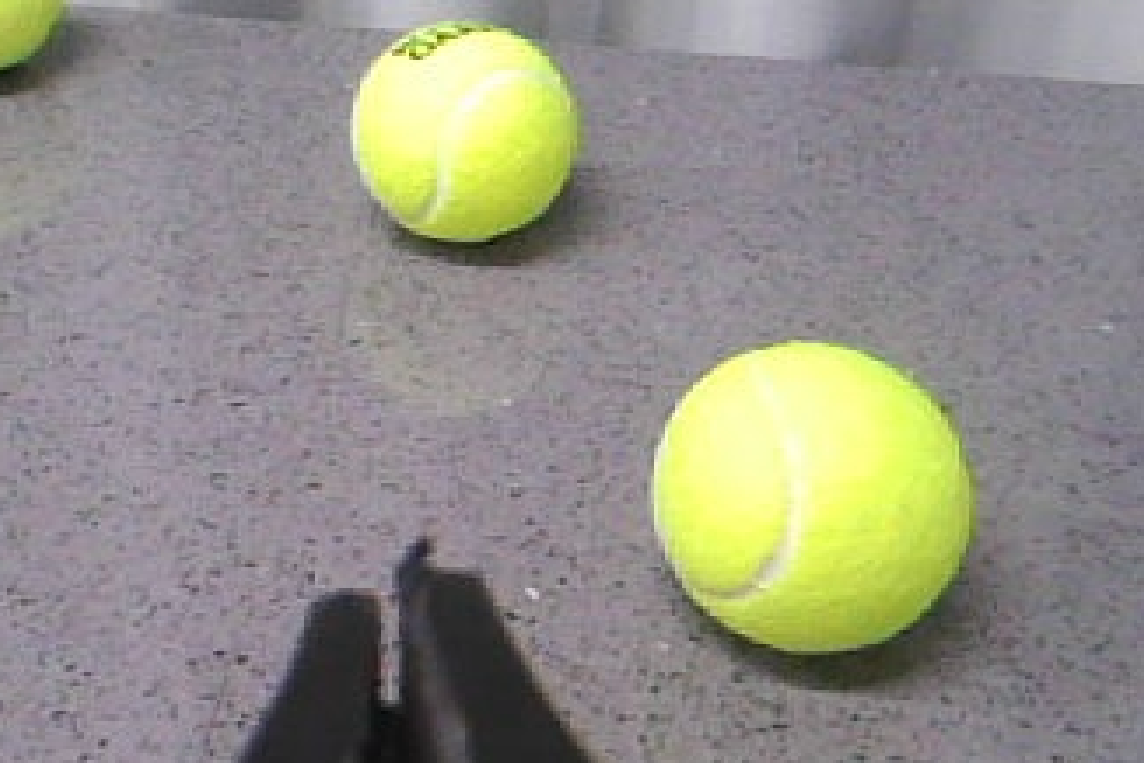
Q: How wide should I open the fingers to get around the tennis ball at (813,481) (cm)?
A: 6.7
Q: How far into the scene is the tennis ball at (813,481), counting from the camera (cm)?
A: 35.3
